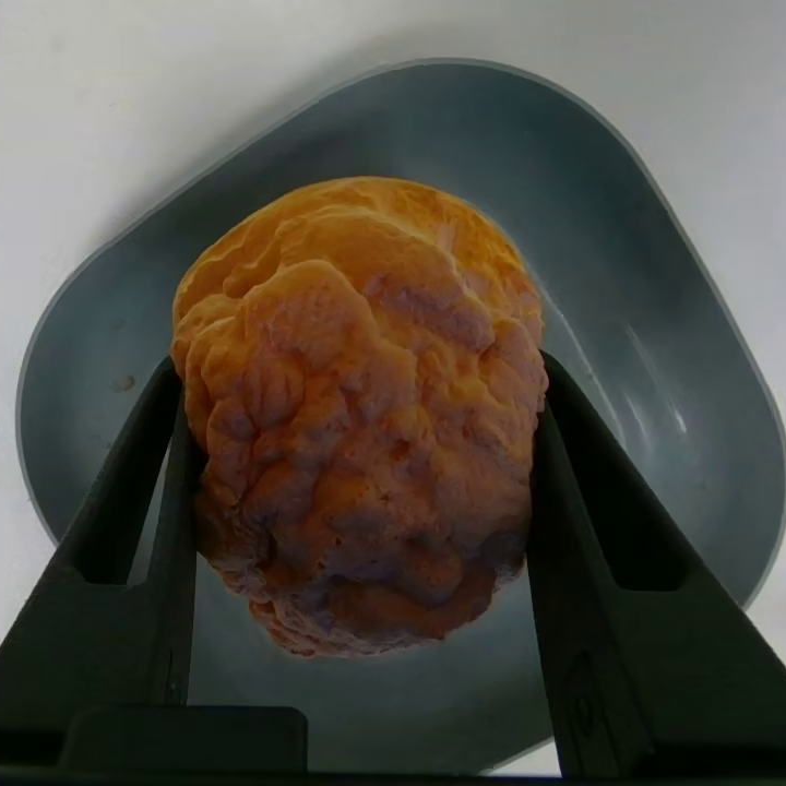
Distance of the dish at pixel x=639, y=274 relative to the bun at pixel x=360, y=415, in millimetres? Approx. 88 mm.
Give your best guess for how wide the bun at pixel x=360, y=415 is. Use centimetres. Approx. 5.2 cm.
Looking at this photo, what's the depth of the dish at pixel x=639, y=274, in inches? Approx. 5.8 in.
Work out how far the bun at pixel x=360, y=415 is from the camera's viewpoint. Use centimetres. Approx. 9.4 cm.
